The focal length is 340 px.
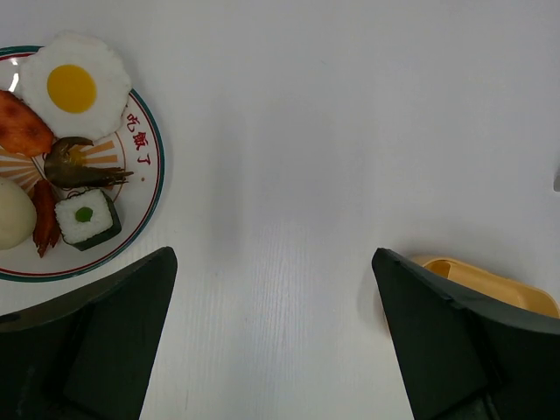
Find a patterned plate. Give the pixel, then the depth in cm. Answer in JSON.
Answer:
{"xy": [150, 144], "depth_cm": 31.1}

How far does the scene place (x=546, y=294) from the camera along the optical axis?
36.8 centimetres

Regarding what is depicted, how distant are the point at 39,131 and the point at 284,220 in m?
0.232

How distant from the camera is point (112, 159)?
0.314 metres

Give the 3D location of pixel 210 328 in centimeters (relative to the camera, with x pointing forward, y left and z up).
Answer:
(32.9, 6.9, -11.2)

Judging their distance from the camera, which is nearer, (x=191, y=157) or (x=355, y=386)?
(x=191, y=157)

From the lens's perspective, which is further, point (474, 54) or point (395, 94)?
point (474, 54)

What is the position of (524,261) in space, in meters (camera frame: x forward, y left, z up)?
(0.406, -0.293, -0.058)

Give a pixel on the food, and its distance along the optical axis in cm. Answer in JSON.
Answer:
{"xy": [73, 85], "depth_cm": 29.2}

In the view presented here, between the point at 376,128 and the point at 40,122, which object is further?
the point at 376,128

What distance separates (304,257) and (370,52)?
0.238 m

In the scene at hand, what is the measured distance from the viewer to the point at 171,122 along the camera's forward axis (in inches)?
12.99

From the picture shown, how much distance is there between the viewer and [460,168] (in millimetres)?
393

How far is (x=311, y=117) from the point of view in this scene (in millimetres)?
359

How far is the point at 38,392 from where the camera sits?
2.61 inches

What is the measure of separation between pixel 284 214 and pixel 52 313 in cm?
27.9

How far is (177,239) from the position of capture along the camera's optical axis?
0.328 meters

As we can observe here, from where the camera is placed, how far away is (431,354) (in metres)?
0.097

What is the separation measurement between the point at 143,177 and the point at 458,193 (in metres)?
0.341
